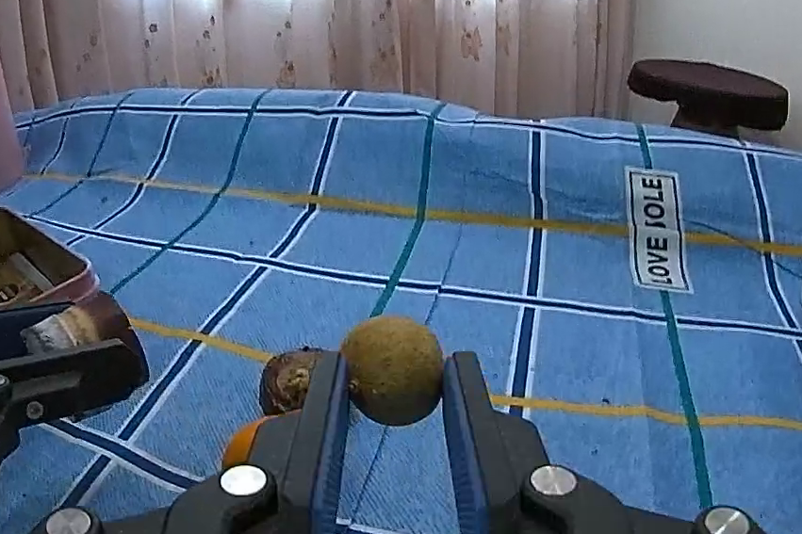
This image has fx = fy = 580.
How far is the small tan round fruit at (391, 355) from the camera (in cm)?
13.2
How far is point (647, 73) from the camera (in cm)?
184.5
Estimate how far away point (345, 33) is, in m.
1.46
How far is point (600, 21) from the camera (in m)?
2.13
